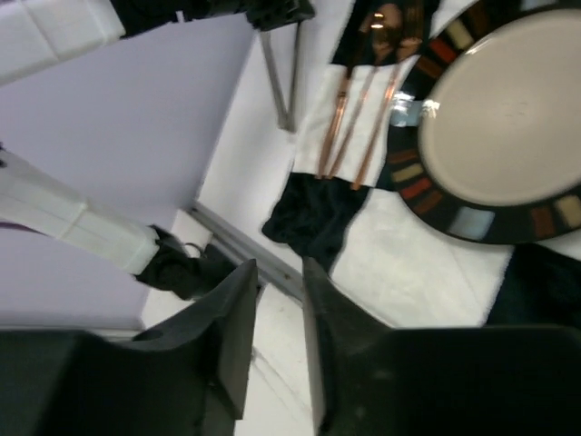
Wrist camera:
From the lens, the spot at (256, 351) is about 0.486 m away.
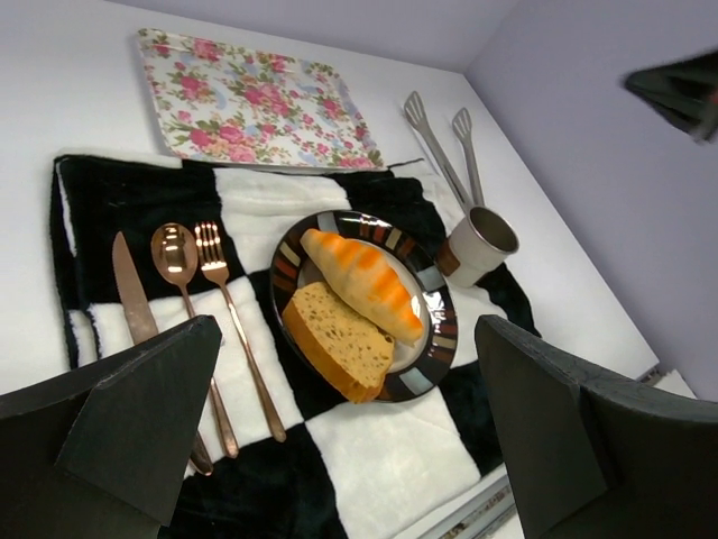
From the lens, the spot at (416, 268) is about 0.525 m away.
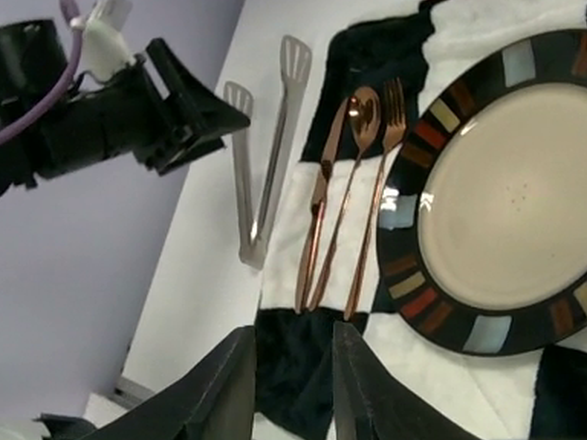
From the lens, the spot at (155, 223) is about 0.909 m away.
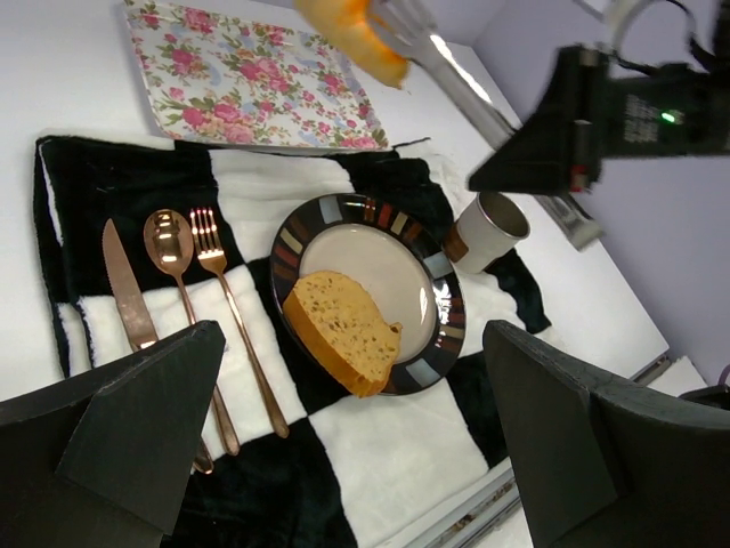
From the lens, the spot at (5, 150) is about 0.360 m away.
